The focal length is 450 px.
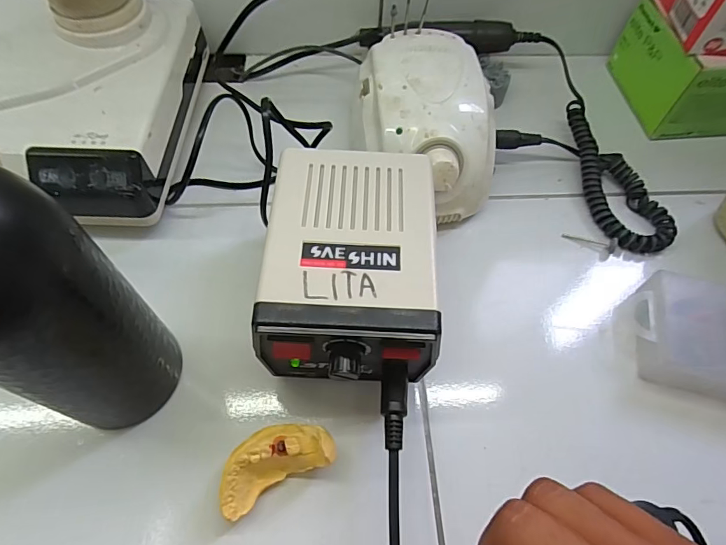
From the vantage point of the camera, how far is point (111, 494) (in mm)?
261

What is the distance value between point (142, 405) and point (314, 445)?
104 mm

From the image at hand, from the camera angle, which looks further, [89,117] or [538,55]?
[538,55]

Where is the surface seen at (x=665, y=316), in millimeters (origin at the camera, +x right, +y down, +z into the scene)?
(205, 29, 304)

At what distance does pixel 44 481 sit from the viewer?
0.864 feet

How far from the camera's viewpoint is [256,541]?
0.25m

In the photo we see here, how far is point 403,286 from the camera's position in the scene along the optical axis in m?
0.24

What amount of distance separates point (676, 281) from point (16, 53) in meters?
0.49

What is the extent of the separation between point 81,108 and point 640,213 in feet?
1.43

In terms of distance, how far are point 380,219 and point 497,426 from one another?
153 millimetres

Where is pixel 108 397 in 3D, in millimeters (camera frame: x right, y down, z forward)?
(-131, 64, 231)

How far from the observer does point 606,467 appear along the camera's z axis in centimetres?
28.2

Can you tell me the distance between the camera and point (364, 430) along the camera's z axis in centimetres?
27.8

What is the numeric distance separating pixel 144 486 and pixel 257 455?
78 mm

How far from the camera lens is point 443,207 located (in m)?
0.34

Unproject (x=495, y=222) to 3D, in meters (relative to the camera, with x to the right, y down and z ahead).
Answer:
(0.108, -0.041, 0.367)

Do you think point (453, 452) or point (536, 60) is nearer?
point (453, 452)

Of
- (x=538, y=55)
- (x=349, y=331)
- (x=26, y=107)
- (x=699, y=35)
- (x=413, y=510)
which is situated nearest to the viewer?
(x=349, y=331)

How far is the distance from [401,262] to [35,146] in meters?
0.26

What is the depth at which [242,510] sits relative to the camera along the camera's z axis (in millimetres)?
245

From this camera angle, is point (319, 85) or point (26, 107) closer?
point (26, 107)

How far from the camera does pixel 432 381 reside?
0.30m

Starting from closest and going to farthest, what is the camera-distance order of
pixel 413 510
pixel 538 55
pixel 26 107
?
pixel 413 510, pixel 26 107, pixel 538 55
